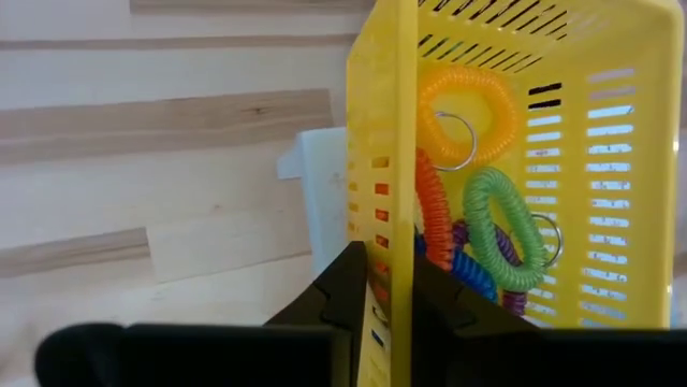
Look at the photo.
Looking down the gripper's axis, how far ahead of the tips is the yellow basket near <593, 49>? 67 mm
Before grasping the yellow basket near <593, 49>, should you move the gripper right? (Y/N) Y
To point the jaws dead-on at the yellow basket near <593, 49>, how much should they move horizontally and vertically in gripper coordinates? right by 98 mm; up by 62 mm
